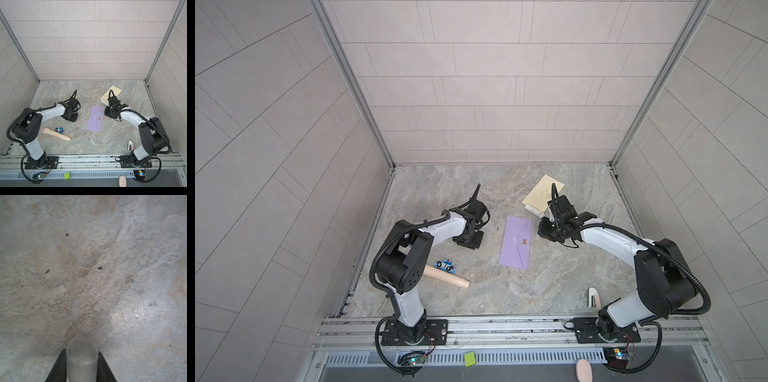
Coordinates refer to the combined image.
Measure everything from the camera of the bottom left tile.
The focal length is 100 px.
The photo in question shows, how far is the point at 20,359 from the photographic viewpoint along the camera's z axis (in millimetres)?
91

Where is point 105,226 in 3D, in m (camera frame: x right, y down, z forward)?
(0.007, -0.039, 0.074)

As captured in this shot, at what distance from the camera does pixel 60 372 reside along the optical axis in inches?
2.39

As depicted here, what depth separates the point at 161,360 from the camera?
4.14 inches

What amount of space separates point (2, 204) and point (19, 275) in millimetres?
44

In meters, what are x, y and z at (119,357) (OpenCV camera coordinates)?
(0.024, 0.062, 0.100)

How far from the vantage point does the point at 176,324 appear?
9.7cm

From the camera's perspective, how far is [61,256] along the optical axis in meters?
0.075

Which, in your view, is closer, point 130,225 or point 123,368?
point 130,225

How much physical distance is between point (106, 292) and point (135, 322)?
3.6 centimetres

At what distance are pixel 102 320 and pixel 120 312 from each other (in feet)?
0.053

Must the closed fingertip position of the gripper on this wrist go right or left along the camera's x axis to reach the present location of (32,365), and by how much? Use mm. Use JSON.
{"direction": "left", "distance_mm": 47}

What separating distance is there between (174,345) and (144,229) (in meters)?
0.097

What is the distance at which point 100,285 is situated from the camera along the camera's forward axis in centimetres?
8.3

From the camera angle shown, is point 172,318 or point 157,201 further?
point 172,318

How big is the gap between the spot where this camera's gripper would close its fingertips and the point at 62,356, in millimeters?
18

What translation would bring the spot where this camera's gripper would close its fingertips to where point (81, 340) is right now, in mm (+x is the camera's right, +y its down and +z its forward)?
(3, -13, 0)

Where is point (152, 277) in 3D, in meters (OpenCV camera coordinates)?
(0.043, -0.007, 0.086)

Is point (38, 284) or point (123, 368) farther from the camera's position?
point (123, 368)

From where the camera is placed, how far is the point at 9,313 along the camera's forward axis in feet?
0.262

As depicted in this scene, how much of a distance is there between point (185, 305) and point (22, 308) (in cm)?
13.3

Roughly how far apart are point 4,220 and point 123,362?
14.6 centimetres

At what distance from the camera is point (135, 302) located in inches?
3.51

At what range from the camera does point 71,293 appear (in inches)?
3.22

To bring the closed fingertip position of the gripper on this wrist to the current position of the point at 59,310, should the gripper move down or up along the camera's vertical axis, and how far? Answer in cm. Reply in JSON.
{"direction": "up", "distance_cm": 3.9}
